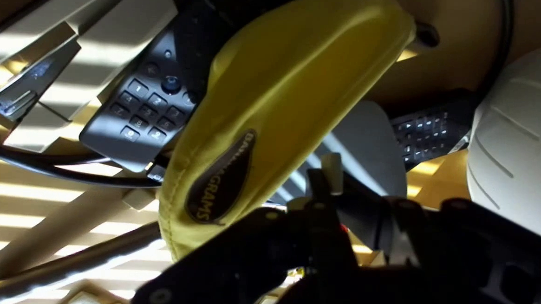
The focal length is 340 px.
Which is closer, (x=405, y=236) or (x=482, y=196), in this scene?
(x=405, y=236)

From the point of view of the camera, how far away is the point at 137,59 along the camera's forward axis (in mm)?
194

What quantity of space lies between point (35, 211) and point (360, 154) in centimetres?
24.4

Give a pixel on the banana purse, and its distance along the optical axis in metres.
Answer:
[291,96], 0.182 metres

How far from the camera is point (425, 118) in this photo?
0.879ft

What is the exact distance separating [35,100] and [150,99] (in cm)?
6.0

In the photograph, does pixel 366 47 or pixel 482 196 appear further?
pixel 482 196

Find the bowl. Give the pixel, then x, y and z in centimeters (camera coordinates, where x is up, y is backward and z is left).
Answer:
(523, 132), at (1.3, -22.5, -16.7)

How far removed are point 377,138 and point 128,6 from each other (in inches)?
6.45

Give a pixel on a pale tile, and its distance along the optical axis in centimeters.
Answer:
[332, 169], 15.7 centimeters

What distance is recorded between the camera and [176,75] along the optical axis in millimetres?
203

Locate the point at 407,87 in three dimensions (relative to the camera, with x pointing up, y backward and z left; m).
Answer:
(0.053, -0.279, -0.112)

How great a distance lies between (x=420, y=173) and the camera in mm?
339

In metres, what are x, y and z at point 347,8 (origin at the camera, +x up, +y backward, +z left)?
(0.074, -0.175, -0.040)

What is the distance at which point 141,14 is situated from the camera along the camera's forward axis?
17.5cm

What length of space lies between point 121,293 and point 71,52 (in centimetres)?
24.4

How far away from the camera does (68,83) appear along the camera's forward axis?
0.183m

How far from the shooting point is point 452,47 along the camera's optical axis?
269mm

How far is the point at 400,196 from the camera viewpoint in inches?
9.67

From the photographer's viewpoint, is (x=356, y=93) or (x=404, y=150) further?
(x=404, y=150)
